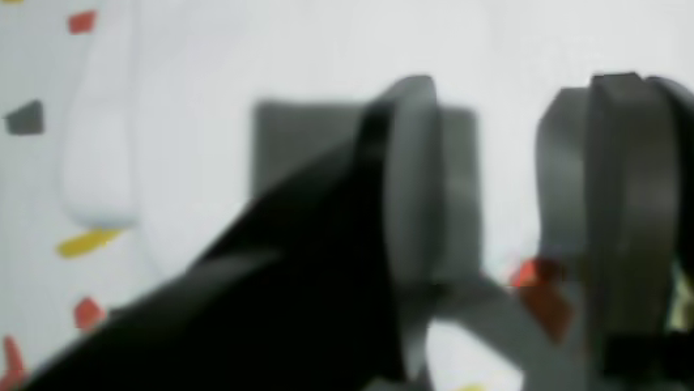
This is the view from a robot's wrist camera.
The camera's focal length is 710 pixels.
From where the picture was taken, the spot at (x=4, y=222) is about 18.0 cm away.
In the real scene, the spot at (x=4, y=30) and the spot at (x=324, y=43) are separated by 7.5 cm, point to point.
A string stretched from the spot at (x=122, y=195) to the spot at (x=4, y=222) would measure 2.9 cm.
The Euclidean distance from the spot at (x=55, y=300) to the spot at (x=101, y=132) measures 3.7 cm.
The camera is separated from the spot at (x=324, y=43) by 15.4 cm.
